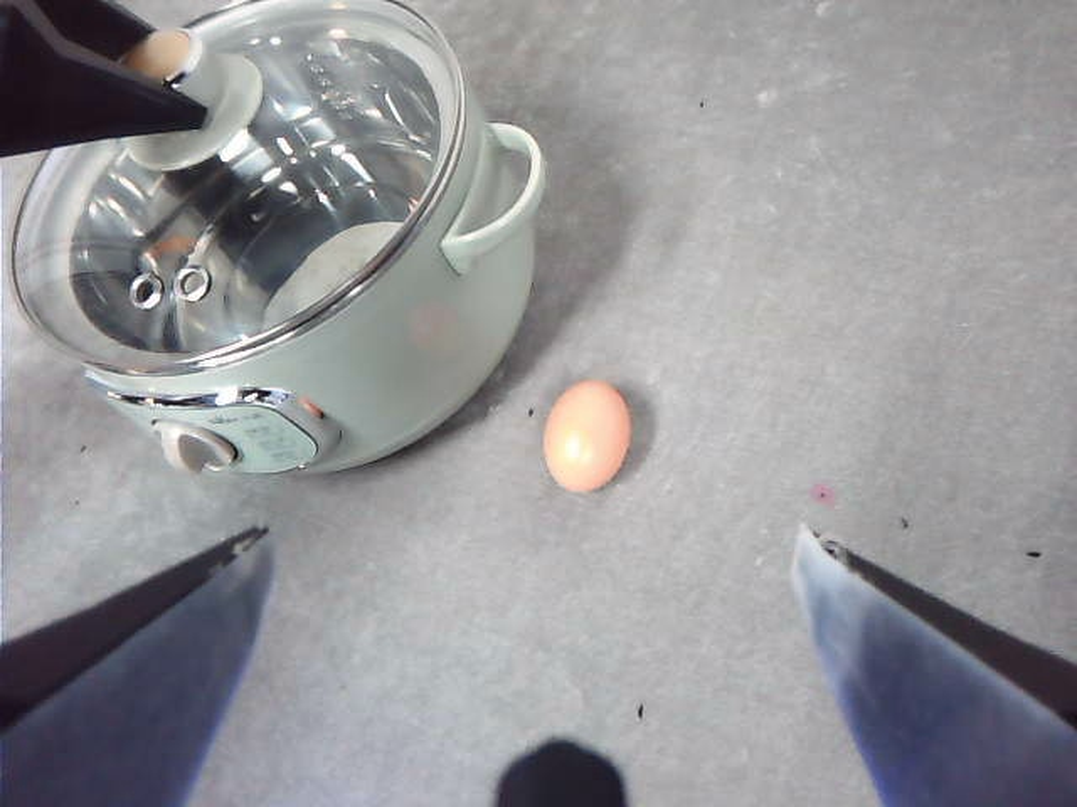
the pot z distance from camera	355 millimetres
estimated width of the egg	44 millimetres
